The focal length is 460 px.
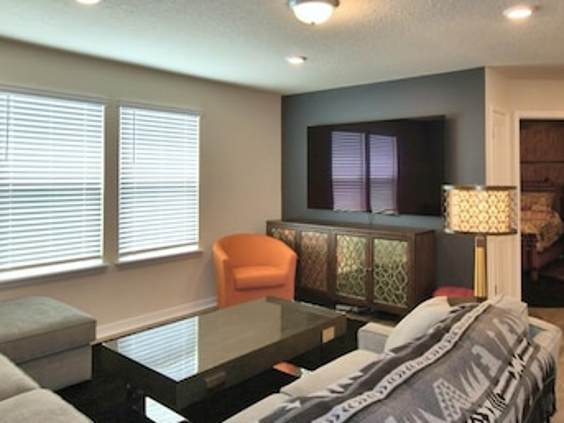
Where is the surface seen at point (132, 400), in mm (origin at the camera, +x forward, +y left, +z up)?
(2845, 856, -1079)

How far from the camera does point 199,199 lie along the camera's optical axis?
193 inches

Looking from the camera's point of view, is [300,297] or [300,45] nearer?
[300,45]

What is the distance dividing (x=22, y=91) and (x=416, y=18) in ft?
9.73

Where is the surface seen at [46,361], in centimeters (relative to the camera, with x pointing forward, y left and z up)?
(296, 141, -88)

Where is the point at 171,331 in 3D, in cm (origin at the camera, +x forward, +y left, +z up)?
(301, 68, -74)

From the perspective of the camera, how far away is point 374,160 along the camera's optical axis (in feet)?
15.6

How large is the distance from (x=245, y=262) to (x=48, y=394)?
9.37 feet

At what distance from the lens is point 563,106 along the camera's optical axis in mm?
4501

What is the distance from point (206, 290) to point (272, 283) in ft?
2.97

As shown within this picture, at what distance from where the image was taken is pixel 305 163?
5.46 m

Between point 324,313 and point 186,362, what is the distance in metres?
1.10

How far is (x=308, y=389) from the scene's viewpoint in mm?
1837

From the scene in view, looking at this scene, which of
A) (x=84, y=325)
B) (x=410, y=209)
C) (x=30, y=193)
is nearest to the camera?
(x=84, y=325)

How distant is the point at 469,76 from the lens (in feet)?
13.3

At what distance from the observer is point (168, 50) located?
11.7ft

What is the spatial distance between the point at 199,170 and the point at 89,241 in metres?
1.30

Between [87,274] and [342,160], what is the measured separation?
2729mm

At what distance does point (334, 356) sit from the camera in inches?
145

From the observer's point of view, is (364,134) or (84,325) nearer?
(84,325)

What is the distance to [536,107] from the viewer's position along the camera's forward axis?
453 cm

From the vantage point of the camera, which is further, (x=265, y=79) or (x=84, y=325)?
(x=265, y=79)

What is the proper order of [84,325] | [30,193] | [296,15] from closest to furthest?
[296,15]
[84,325]
[30,193]
